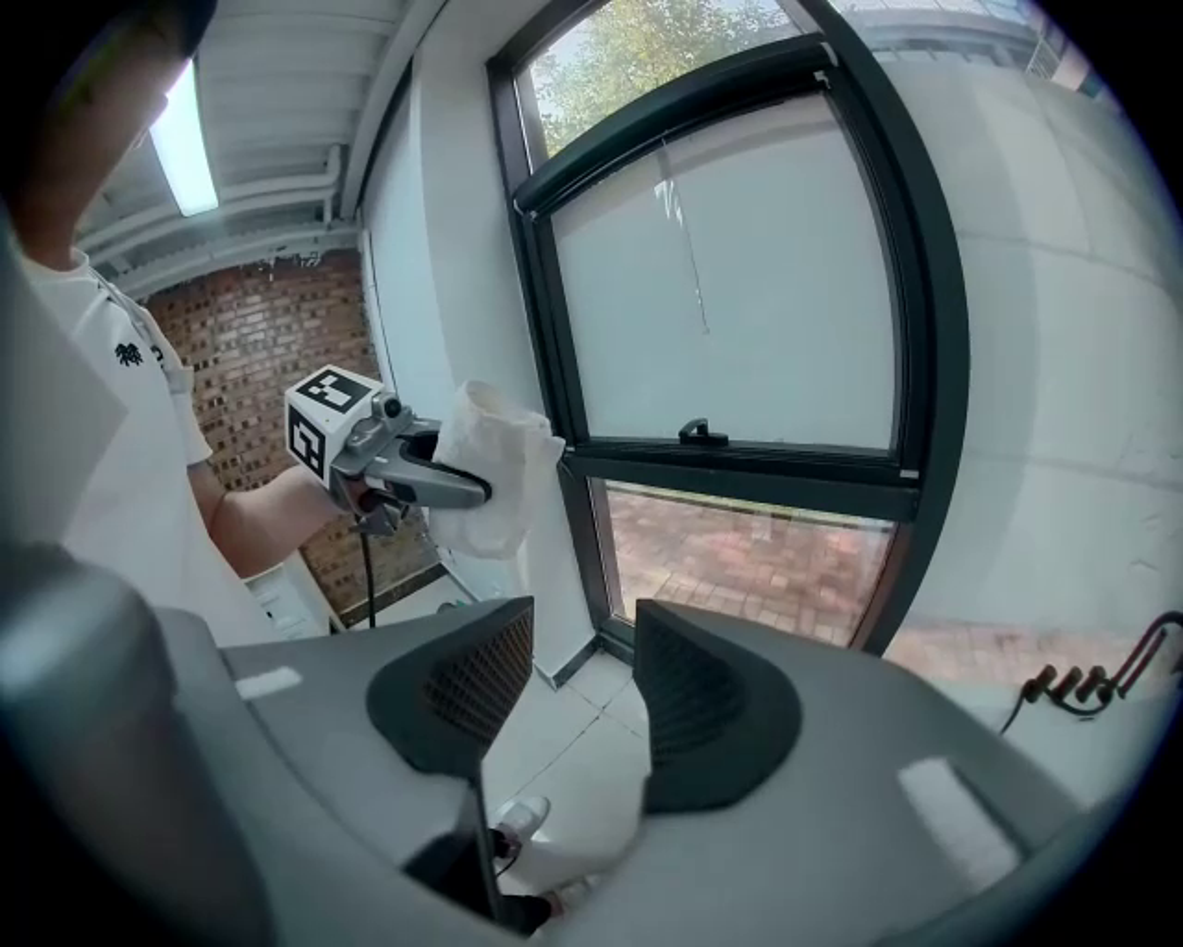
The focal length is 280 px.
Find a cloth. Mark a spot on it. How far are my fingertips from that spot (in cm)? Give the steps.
Where the fingertips would meet: pixel (572, 598), depth ~ 10.7 cm
Cloth: pixel (490, 439), depth ~ 17.6 cm
Forward = object depth - fingertip depth = 17.6 - 10.7 = 6.9 cm
Right of the fingertips ~ -5.8 cm
Down from the fingertips ~ -7.2 cm
Straight-line distance = sqrt(forward**2 + right**2 + down**2) = sqrt(6.9**2 + (-5.8)**2 + (-7.2)**2) = 11.5 cm
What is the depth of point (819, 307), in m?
0.356
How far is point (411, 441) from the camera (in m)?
0.228
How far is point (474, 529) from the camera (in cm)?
20.8
